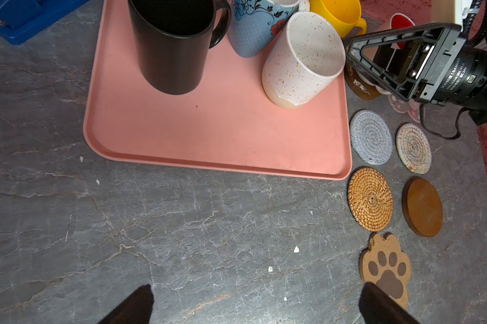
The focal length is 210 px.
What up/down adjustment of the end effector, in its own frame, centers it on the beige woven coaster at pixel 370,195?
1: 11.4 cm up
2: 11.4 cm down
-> 2: 11.4 cm down
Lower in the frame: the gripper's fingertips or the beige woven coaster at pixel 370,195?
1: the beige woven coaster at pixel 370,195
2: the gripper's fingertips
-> 2: the gripper's fingertips
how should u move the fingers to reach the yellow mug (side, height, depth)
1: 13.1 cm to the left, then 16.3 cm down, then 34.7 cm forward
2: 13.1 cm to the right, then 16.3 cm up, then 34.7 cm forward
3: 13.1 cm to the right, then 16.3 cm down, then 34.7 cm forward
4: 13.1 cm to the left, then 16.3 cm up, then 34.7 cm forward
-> 2: 13.1 cm to the right, then 16.3 cm up, then 34.7 cm forward
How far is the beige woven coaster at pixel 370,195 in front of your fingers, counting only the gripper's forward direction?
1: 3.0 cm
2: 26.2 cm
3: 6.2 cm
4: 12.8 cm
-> 2: 26.2 cm
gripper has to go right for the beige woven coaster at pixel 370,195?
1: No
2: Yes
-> 2: Yes
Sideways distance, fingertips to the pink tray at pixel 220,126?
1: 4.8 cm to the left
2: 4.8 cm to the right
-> 1: 4.8 cm to the left
